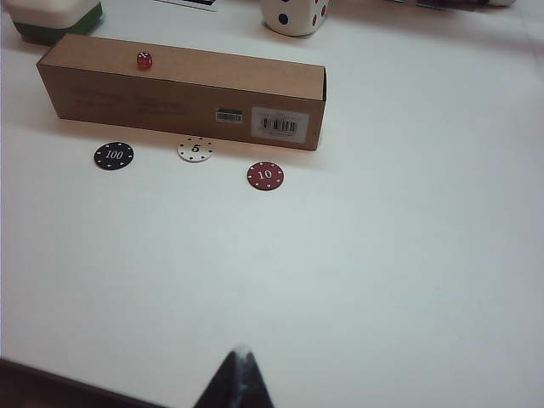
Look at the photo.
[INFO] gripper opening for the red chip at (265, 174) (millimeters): 38
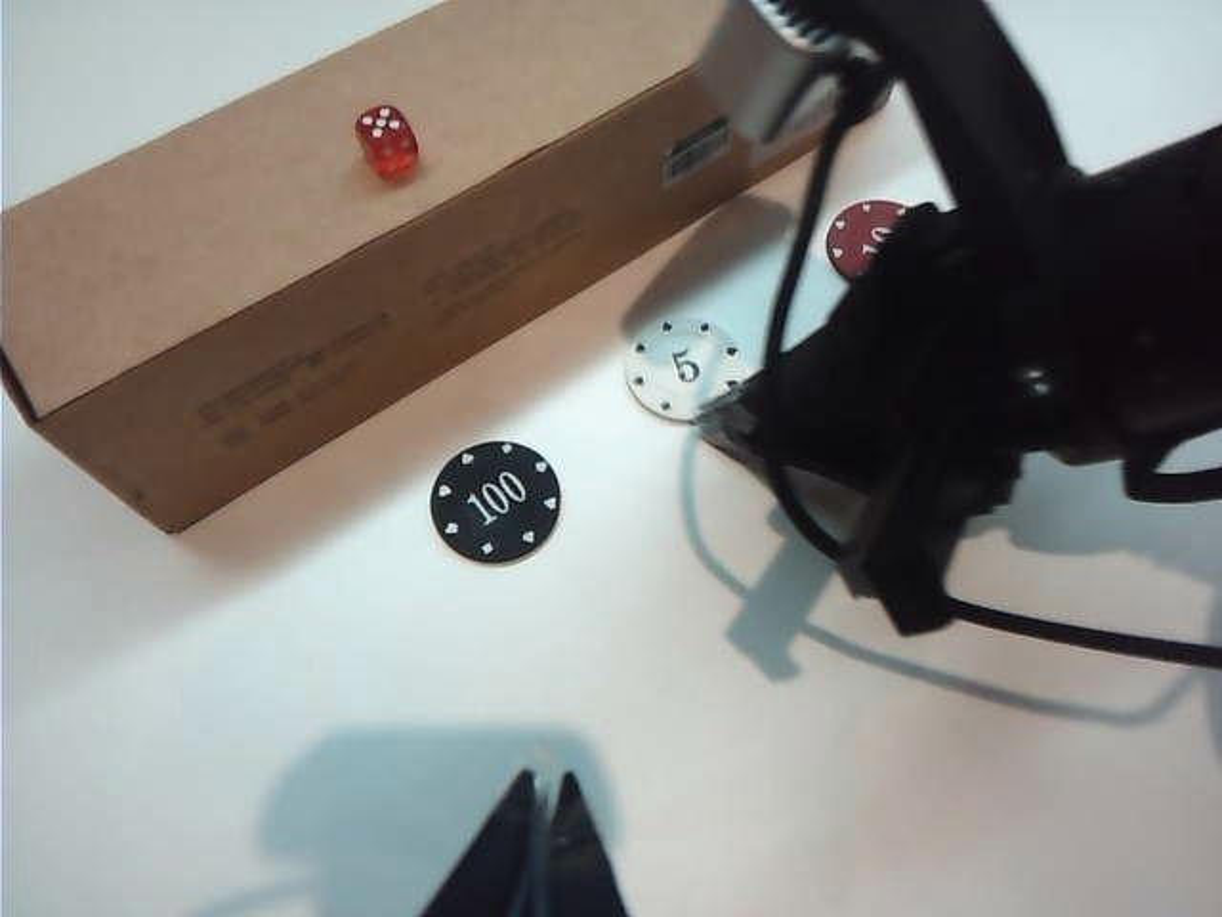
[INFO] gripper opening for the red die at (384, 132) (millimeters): 13
